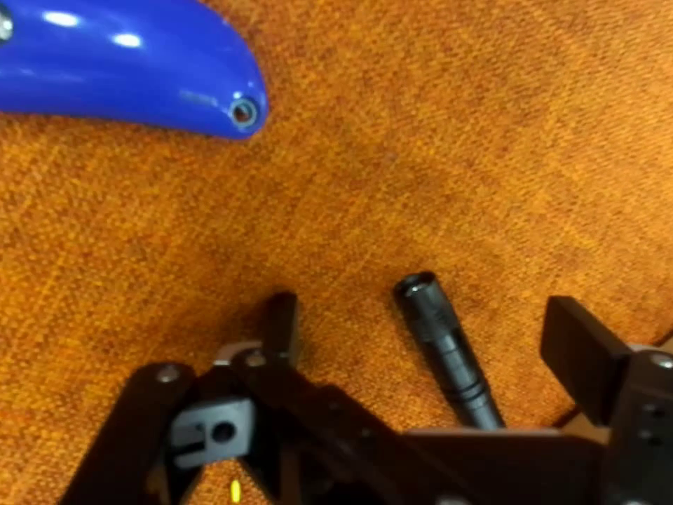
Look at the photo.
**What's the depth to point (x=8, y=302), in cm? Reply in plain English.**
The camera is separated from point (x=8, y=302) by 11.7 cm.

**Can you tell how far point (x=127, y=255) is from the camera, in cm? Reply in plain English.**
The distance from the camera to point (x=127, y=255) is 12.6 cm.

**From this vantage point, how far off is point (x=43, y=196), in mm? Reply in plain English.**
The camera is separated from point (x=43, y=196) by 117 mm.

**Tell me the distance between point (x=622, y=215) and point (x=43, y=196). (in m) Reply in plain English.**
As the crow flies, point (x=622, y=215) to point (x=43, y=196) is 0.187 m.

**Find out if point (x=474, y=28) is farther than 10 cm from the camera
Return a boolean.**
True

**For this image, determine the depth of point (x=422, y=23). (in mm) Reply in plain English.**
The distance from the camera to point (x=422, y=23) is 150 mm.

